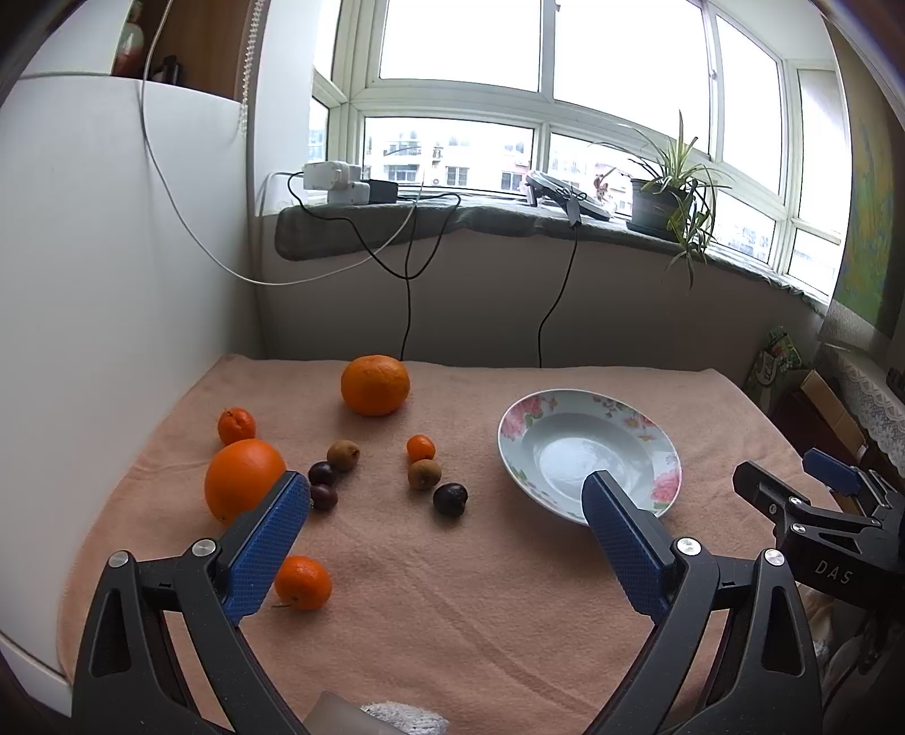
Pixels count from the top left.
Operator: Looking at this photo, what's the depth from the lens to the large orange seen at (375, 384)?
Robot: It's roughly 33.3 centimetres from the lens.
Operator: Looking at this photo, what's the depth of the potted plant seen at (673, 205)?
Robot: It's roughly 47.3 centimetres from the lens.
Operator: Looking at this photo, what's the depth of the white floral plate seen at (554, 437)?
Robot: It's roughly 32.8 centimetres from the lens.
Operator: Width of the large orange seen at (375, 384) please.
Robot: That'd be about 6.9 centimetres.
